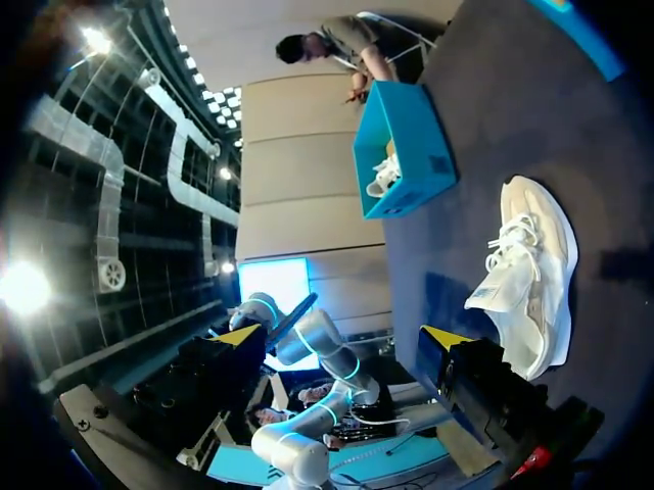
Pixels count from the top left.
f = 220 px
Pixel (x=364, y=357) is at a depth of 213.0 cm.
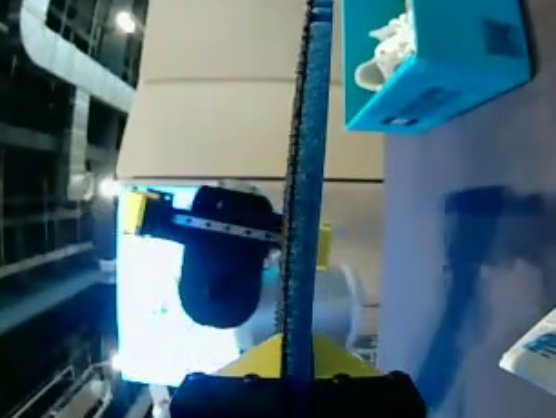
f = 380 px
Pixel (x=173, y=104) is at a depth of 211.0 cm.
